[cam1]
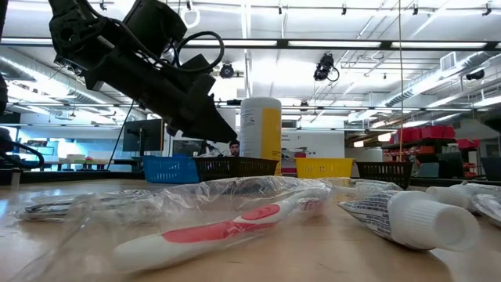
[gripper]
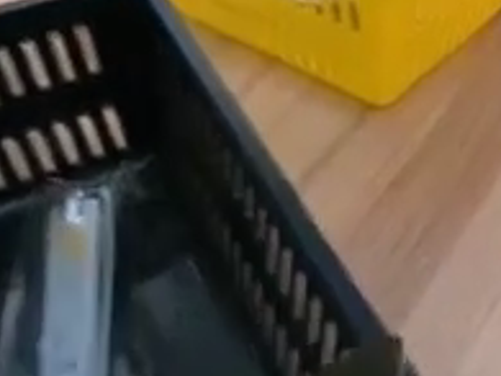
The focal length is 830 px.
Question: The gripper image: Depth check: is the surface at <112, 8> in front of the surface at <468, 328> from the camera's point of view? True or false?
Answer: false

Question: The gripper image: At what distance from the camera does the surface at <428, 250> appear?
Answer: 22.5 centimetres

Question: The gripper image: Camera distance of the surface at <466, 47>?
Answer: 28.9 centimetres

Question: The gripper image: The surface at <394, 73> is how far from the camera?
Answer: 25.5 centimetres

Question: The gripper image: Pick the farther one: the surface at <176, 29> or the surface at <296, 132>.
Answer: the surface at <296, 132>

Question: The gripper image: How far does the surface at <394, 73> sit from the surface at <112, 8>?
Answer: 8.3 centimetres

